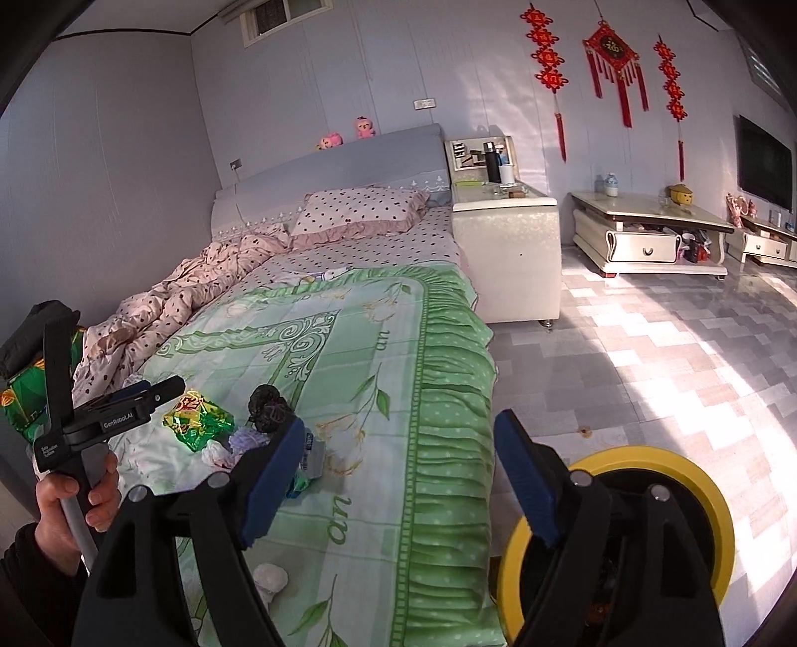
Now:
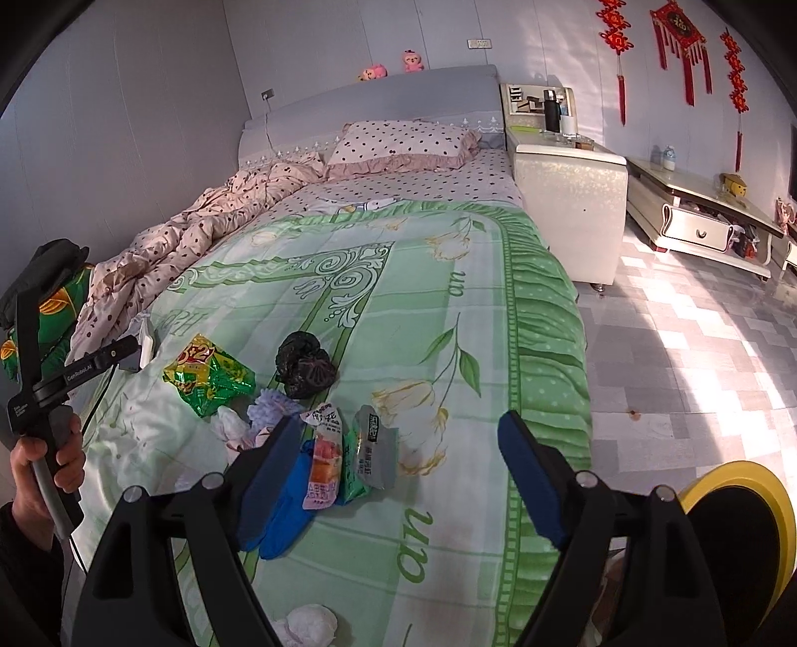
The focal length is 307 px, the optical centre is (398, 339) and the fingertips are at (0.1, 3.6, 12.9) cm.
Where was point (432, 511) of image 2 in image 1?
[351, 497]
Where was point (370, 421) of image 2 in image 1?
[307, 437]
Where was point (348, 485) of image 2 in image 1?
[295, 482]
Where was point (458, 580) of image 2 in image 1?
[368, 542]
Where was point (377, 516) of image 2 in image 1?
[315, 503]
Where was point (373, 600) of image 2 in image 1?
[311, 558]
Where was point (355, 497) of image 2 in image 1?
[299, 490]
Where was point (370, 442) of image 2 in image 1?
[307, 451]
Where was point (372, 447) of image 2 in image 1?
[308, 454]
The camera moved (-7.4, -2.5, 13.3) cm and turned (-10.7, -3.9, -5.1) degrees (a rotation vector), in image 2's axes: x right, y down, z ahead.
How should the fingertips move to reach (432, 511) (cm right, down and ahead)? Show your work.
Match in image 1: (351, 497)
Lens distortion: large, but it has little effect on this depth
Without the rotation = (351, 497) rotated by (10.7, 3.9, 5.1) degrees = (365, 426)
Parallax in y = 426 - 511 = -85 px
Pixels from centre = 426 - 339 = 87 px
Depth = (focal length * move down - pixels from centre * move ahead) / parallax = (307 * (-2.5) - 87 * 13.3) / (-85) = (-767.5 - 1157.1) / (-85) = -1924.6 / (-85) = 22.6 cm
Right of the camera: about 2.8 cm
Down from the camera: about 14.3 cm
Offset = (right, down, depth) - fingertips = (2.8, 14.3, 22.6) - (0.1, 3.6, 12.9) = (2.7, 10.7, 9.7) cm
Between the fingers? no
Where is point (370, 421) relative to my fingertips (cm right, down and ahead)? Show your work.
Match in image 1: (307, 437)
Lens distortion: too large to triangulate
Depth by eye: about 25.3 cm
Right of the camera: about -2.4 cm
Down from the camera: about 6.9 cm
Offset = (right, down, depth) - fingertips = (-2.4, 6.9, 25.3) - (0.1, 3.6, 12.9) = (-2.5, 3.3, 12.4) cm
Between the fingers? no
